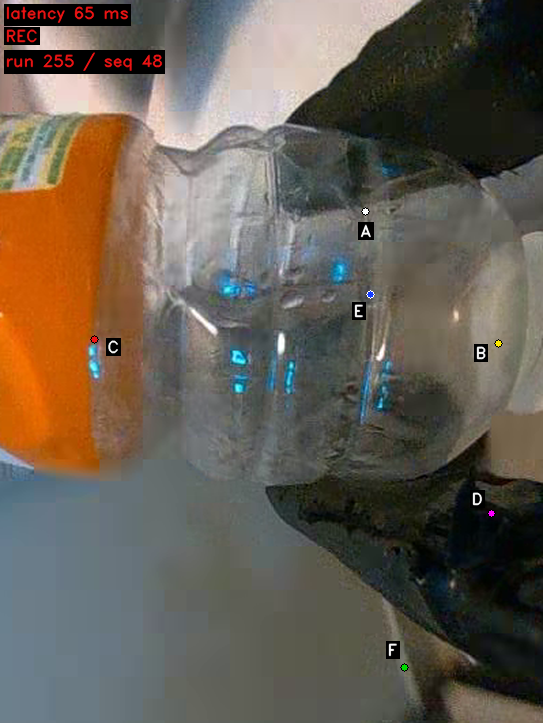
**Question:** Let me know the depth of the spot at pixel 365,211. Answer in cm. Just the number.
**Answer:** 6.9

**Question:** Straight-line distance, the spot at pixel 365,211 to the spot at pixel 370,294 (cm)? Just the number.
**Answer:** 1.0

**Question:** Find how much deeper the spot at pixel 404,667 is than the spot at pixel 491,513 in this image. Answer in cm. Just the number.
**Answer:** 85.9

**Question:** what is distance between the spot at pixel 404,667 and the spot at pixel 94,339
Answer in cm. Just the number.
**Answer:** 103.6

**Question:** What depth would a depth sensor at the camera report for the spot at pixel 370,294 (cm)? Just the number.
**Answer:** 6.8

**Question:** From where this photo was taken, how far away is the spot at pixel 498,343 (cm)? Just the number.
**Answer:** 7.6

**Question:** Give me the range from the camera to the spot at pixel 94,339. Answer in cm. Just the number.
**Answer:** 5.9

